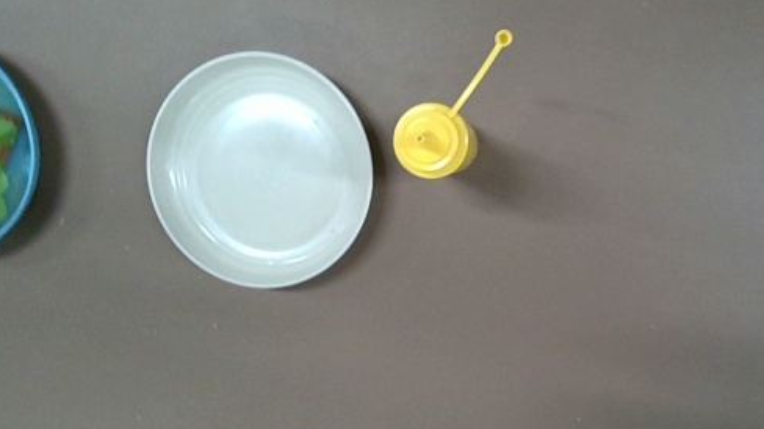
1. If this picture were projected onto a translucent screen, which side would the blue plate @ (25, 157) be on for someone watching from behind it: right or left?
right
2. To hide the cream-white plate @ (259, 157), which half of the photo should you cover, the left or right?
left
